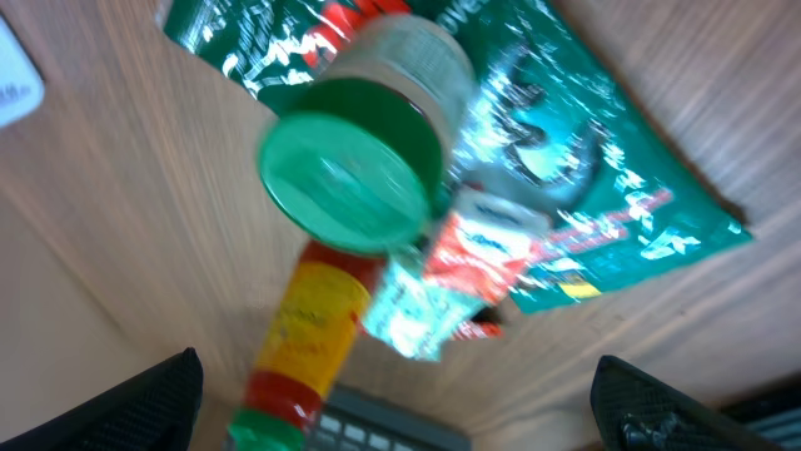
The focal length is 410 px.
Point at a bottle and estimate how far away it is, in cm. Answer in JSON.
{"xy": [313, 332], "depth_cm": 24.0}
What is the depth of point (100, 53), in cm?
25.3
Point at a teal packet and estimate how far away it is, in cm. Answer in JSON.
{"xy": [560, 149], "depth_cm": 19.3}
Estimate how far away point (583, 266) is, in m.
0.241
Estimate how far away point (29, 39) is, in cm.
26.2
